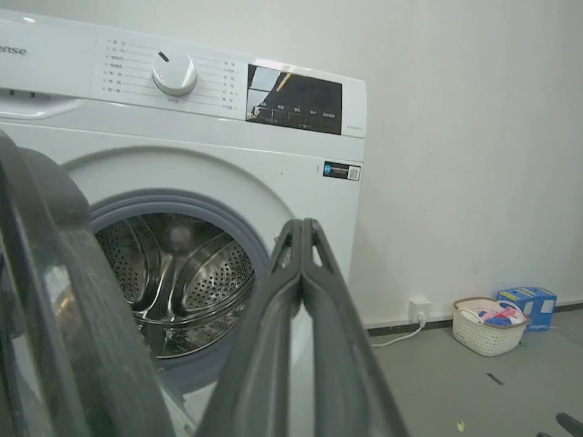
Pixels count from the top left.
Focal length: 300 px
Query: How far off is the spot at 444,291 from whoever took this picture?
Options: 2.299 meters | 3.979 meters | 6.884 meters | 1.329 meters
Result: 1.329 meters
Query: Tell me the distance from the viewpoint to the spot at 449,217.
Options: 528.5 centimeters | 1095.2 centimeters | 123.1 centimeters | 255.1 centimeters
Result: 123.1 centimeters
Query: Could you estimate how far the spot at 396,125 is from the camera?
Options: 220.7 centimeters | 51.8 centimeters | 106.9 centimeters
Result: 106.9 centimeters
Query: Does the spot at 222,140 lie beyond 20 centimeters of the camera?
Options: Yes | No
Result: Yes
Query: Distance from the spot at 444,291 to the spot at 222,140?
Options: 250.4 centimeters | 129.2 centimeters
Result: 129.2 centimeters
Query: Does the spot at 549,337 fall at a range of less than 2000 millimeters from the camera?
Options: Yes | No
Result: Yes
